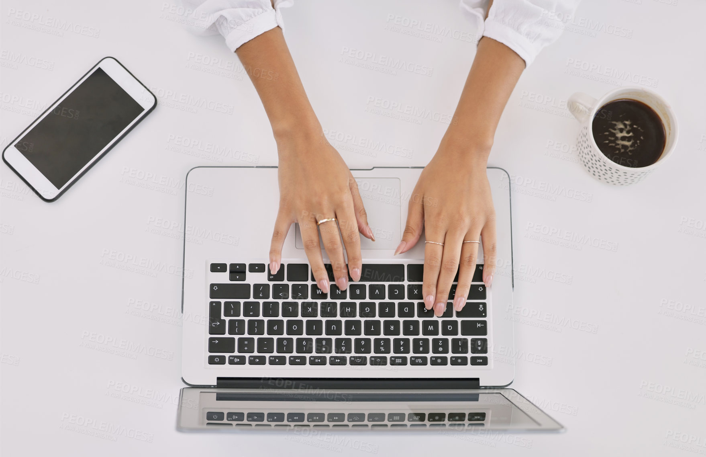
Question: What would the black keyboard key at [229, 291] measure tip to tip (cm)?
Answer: 3.9

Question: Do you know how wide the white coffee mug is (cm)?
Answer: 9.1

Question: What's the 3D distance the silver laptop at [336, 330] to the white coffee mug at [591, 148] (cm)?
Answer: 30.0

